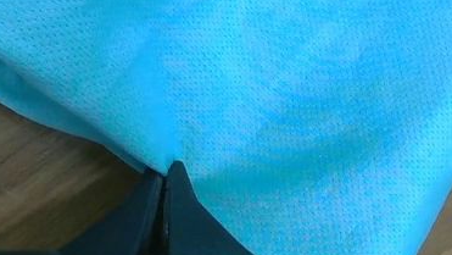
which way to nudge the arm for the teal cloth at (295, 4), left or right I'm going with right.
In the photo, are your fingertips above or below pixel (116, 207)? In the photo, the fingertips are above pixel (116, 207).
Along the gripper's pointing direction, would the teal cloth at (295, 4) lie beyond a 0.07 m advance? no
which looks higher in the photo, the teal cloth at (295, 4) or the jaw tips The teal cloth at (295, 4) is higher in the photo.
